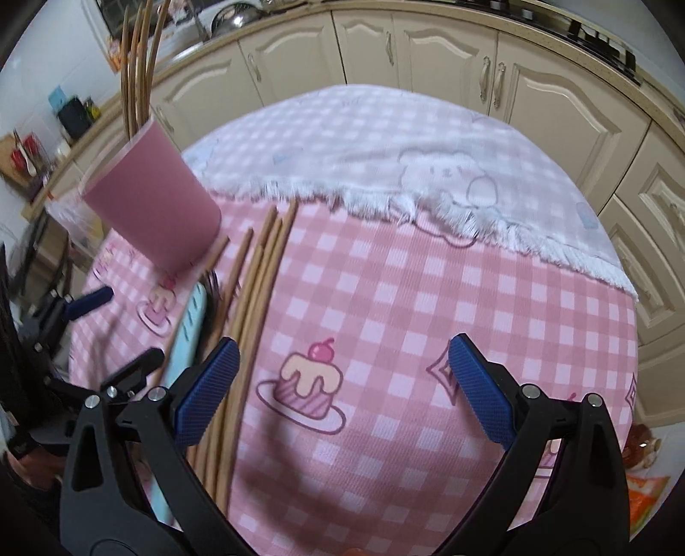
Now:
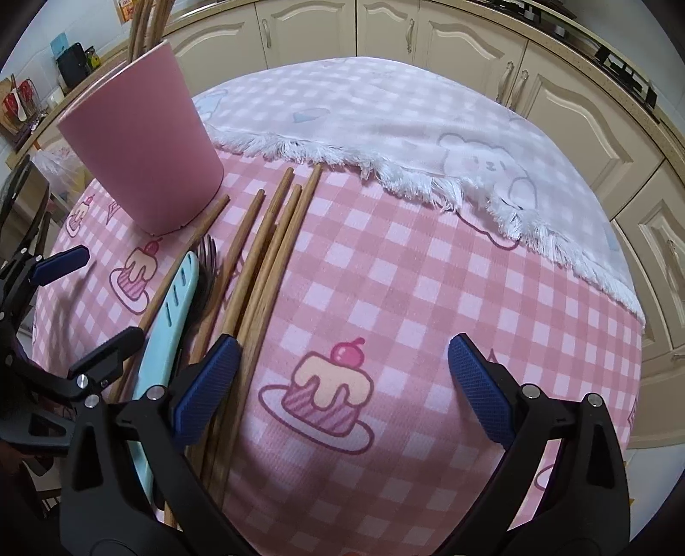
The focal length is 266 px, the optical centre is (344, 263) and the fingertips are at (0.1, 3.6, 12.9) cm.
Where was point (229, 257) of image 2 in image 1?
[229, 284]
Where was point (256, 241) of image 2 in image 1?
[250, 270]
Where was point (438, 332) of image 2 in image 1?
[396, 328]
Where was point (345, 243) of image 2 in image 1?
[317, 263]
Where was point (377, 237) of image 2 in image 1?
[343, 254]
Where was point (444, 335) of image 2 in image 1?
[402, 330]
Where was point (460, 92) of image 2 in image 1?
[423, 104]
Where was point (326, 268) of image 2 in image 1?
[303, 285]
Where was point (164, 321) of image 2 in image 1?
[183, 340]
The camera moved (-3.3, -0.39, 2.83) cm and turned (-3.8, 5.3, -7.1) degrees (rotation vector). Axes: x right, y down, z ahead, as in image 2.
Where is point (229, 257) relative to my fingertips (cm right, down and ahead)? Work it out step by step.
In image 1: (229, 284)
Lens distortion: too large to triangulate
Depth by eye ≈ 13.5 cm
Right of the camera ≈ -6.3 cm
Down from the camera ≈ -0.3 cm
From the fingertips = (right, down, depth) - fingertips = (-6.3, -0.3, 13.5) - (0.1, 3.6, 12.9) = (-6.4, -3.9, 0.6) cm
Between the fingers? no
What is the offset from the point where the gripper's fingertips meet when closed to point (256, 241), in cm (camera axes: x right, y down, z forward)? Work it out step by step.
In image 1: (250, 270)
Lens distortion: too large to triangulate
Depth by eye ≈ 13.9 cm
Right of the camera ≈ -4.8 cm
Down from the camera ≈ -1.2 cm
From the fingertips = (right, down, depth) - fingertips = (-4.8, -1.2, 13.9) - (0.1, 3.6, 12.9) = (-4.9, -4.8, 1.0) cm
Between the fingers? no
